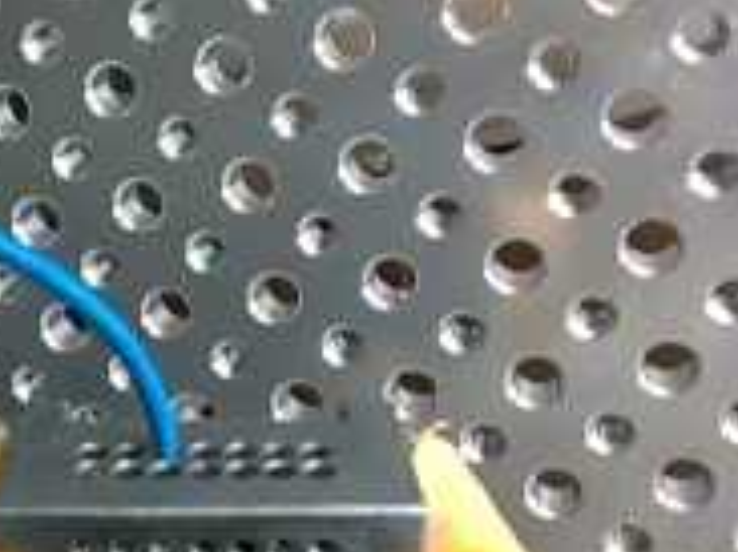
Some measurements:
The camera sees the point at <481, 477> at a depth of 0.211 meters.
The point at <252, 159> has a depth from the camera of 0.201 meters.
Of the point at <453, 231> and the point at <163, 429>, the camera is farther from the point at <453, 231>.
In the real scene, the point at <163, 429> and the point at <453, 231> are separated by 0.092 meters, point to point.
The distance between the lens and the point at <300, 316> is 0.208 meters.
